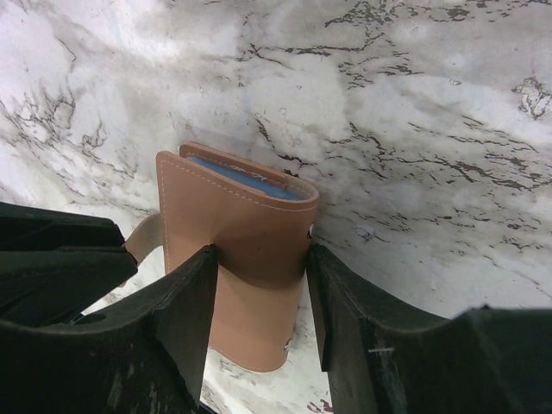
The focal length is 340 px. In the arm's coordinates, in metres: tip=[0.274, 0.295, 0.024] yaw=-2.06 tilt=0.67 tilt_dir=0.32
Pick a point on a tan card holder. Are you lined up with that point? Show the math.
Tan card holder: at (257, 230)
Spot straight below the gripper: (265, 253)
Error right in the picture ≈ 0.003 m
Error up in the picture ≈ 0.018 m
Picture right, in the arm's axes = (cos(yaw), sin(yaw)) = (cos(-2.06), sin(-2.06)) = (-0.470, -0.883)
Picture up, in the arm's axes = (-sin(yaw), cos(yaw)) = (0.883, -0.470)
Move = error right * picture right + error up * picture up = 0.003 * (-0.470, -0.883) + 0.018 * (0.883, -0.470) = (0.014, -0.011) m
Goal = tip + move = (0.274, 0.295) + (0.014, -0.011) = (0.288, 0.284) m
Distance to move = sqrt(0.014^2 + (-0.011)^2) = 0.018 m
Lined up (within 0.02 m)? 0.018 < 0.02, so yes
